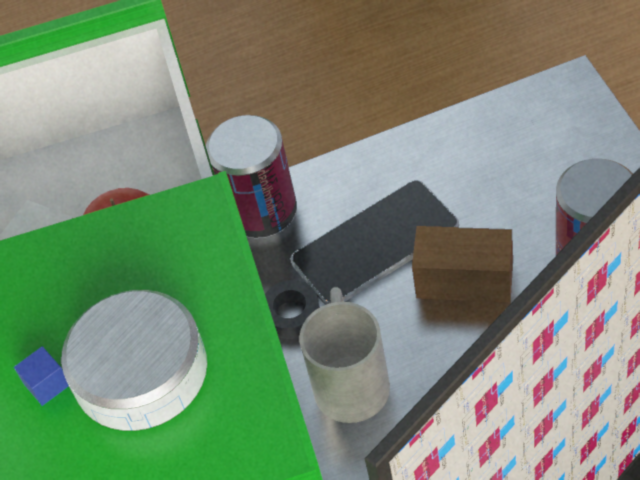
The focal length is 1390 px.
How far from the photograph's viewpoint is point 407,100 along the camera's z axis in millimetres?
2375

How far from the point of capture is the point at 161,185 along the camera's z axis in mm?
1119

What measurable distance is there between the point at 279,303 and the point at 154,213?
407 millimetres

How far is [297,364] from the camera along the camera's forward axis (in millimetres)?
1303

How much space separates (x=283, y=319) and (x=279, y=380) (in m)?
0.456

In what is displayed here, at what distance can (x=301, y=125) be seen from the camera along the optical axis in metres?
2.374

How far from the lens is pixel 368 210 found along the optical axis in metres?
1.389

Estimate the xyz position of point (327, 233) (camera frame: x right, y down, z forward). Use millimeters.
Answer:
(7, -6, 1378)

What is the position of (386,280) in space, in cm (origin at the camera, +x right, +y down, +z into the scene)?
(6.4, 3.9, 134.6)

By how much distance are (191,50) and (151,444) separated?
1.742 metres

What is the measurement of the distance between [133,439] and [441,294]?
52.9 centimetres

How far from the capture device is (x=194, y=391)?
84.8 cm

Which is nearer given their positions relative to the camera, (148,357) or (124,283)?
(148,357)

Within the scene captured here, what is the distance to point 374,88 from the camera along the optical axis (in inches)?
94.55

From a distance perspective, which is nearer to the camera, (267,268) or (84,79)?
(84,79)

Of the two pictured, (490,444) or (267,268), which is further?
(267,268)

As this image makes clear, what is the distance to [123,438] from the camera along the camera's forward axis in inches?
33.33
